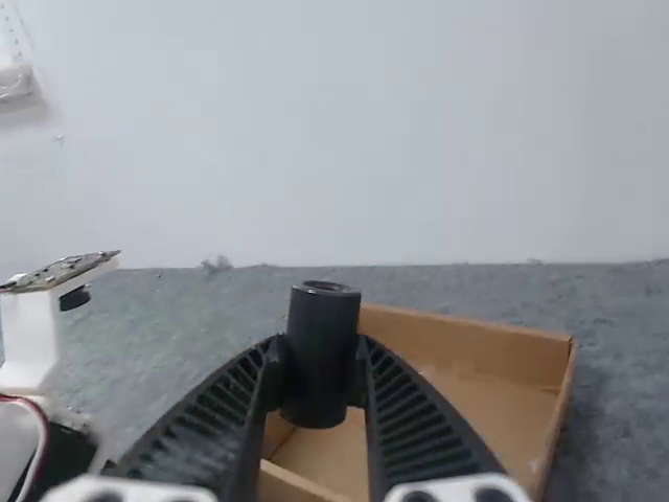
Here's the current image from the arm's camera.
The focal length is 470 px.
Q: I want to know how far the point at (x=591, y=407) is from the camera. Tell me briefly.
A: The range from the camera to the point at (x=591, y=407) is 0.275 m.
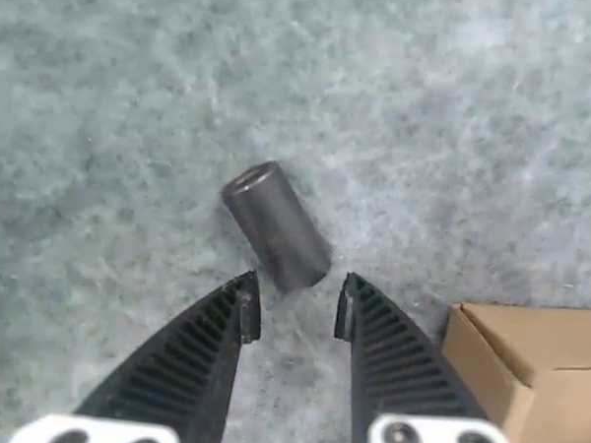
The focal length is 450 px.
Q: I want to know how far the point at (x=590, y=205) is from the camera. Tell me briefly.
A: The range from the camera to the point at (x=590, y=205) is 0.162 m.
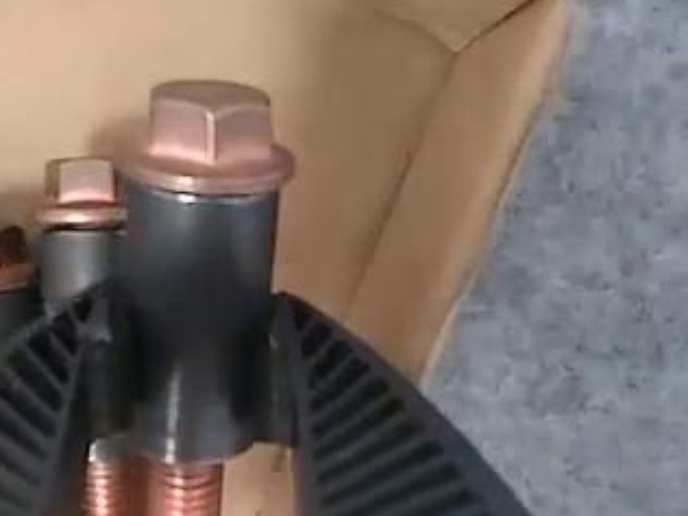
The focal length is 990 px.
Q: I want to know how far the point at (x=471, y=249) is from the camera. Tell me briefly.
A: The range from the camera to the point at (x=471, y=249) is 0.156 m.
